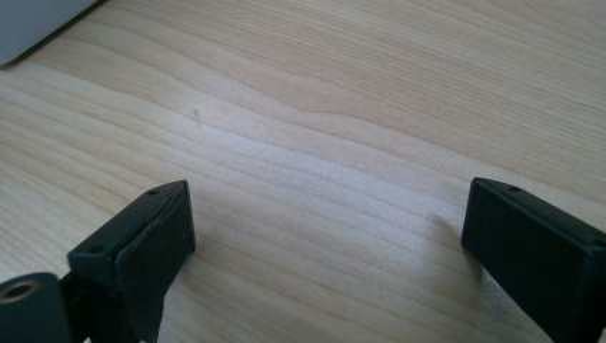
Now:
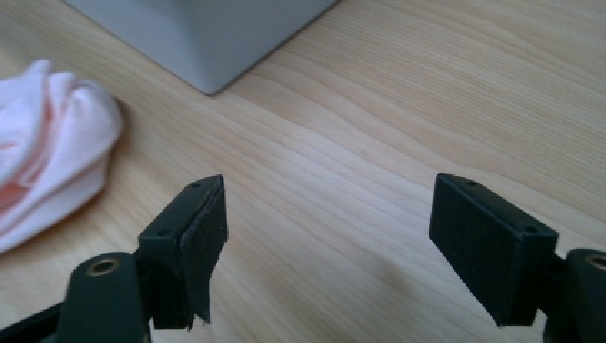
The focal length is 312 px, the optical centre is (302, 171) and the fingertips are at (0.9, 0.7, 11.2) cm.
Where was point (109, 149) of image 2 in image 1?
out of view
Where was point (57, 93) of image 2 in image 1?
out of view
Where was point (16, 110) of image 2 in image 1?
out of view
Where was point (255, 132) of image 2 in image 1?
[60, 106]
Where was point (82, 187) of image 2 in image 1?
out of view
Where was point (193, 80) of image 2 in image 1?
out of view
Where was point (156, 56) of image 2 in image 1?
out of view
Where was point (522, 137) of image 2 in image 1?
[377, 73]
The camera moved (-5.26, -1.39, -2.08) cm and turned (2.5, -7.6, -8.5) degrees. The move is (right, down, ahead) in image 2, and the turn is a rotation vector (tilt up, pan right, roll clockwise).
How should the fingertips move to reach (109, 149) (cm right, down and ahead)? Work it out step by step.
Match in image 1: out of view, so can't triangulate
Estimated depth: about 14.8 cm
Right of the camera: about -9.3 cm
Down from the camera: about -1.0 cm
From the fingertips = (right, down, depth) - fingertips = (-9.3, -1.0, 14.8) - (0.9, 0.7, 11.2) = (-10.2, -1.7, 3.6) cm
Is that point where the fingertips would close? no
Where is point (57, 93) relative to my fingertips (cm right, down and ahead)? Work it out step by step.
Match in image 1: out of view, so can't triangulate
Estimated depth: about 14.0 cm
Right of the camera = (x - centre x) * depth / focal length = (57 - 302) * 14.0 / 312 = -11.0 cm
Down from the camera = (y - centre y) * depth / focal length = (93 - 171) * 14.0 / 312 = -3.5 cm
From the fingertips = (right, down, depth) - fingertips = (-11.0, -3.5, 14.0) - (0.9, 0.7, 11.2) = (-11.9, -4.2, 2.8) cm
Is that point where the fingertips would close? no
